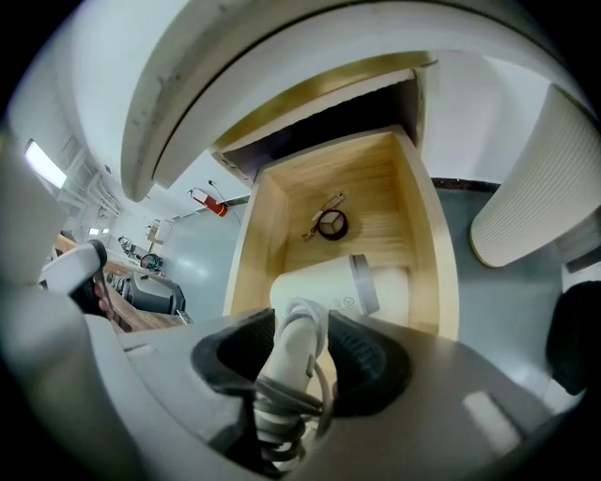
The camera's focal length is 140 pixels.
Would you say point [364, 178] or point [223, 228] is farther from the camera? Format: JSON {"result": "point [223, 228]"}
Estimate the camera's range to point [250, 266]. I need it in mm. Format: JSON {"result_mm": 180}
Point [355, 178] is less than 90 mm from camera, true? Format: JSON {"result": false}
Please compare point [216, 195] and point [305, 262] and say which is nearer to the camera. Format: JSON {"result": "point [305, 262]"}
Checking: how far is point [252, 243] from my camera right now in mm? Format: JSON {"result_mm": 188}
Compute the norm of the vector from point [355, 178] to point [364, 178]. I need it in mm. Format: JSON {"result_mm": 15}
